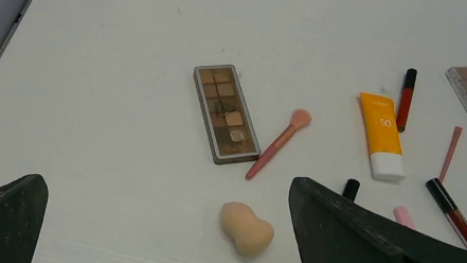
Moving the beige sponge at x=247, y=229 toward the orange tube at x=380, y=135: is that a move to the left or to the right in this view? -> Right
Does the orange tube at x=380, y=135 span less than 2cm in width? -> No
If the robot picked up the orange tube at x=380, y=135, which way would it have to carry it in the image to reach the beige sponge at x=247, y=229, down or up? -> Down
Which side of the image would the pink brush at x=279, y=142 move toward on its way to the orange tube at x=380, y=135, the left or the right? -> Right
